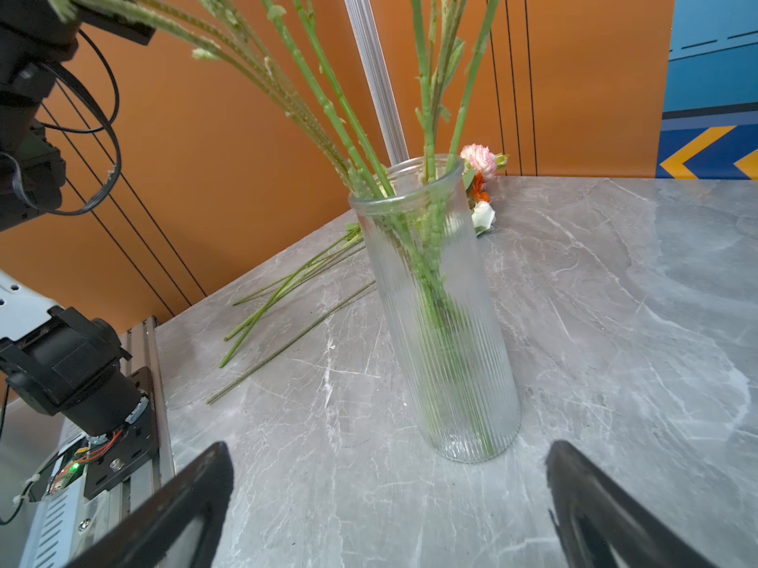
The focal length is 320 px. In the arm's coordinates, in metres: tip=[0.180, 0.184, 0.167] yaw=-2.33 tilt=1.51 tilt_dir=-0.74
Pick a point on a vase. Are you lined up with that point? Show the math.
Vase: pixel (442, 320)
Going straight down, the gripper lands: below the picture
Error right in the picture ≈ 0.024 m
Error up in the picture ≈ 0.096 m
Picture right, in the arm's axes = (cos(yaw), sin(yaw)) = (cos(-2.33), sin(-2.33)) = (-0.688, -0.725)
Picture up, in the arm's axes = (-sin(yaw), cos(yaw)) = (0.725, -0.688)
Move = error right × picture right + error up × picture up = 0.024 × (-0.688, -0.725) + 0.096 × (0.725, -0.688) = (0.053, -0.083) m
New position = tip + move = (0.180, 0.184) + (0.053, -0.083) = (0.233, 0.101) m
Length of the move = √(0.053² + (-0.083)²) = 0.098 m
Lined up (within 0.02 m)? 0.098 ≥ 0.02, so no
